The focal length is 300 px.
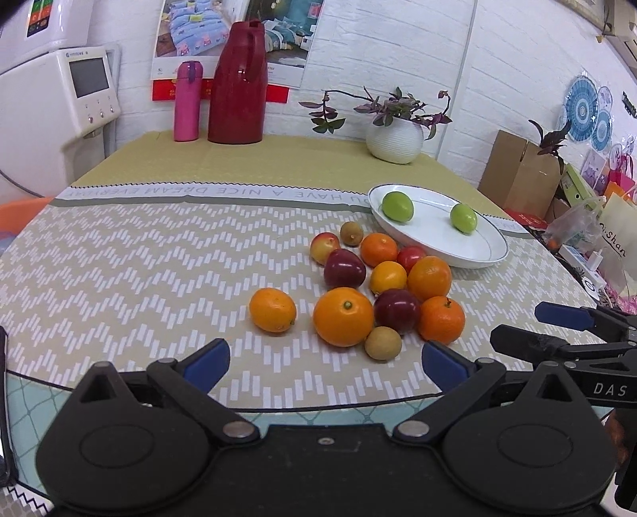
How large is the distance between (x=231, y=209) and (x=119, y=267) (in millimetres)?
158

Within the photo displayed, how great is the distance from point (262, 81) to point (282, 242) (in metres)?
0.48

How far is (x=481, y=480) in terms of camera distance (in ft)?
0.13

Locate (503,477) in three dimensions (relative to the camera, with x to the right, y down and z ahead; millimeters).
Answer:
(34, 39, 39)

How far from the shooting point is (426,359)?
0.425 feet

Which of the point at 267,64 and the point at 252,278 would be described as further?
the point at 267,64

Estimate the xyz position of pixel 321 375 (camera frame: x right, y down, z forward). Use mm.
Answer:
(-3, 70, 192)

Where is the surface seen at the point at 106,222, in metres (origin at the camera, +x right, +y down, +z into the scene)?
(-0.267, -0.061, 0.282)

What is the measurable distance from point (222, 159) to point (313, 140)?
297 millimetres

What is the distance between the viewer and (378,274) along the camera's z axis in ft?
0.84

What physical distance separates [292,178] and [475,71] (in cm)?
71.6

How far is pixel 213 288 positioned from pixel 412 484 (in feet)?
0.74

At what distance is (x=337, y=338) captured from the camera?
0.631 ft

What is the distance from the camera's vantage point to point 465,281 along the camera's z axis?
0.31 meters

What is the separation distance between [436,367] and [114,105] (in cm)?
85.7

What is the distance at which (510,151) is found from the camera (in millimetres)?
758

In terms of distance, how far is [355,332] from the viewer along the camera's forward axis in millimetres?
191

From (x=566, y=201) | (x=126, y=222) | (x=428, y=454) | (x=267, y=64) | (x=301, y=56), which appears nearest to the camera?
(x=428, y=454)

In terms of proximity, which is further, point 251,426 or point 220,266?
point 220,266

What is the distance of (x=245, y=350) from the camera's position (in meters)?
0.20

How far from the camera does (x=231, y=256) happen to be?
0.899ft

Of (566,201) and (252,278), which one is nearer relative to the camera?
(252,278)

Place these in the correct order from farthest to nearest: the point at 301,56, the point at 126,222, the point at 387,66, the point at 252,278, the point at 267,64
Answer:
the point at 387,66 > the point at 301,56 > the point at 267,64 > the point at 126,222 > the point at 252,278
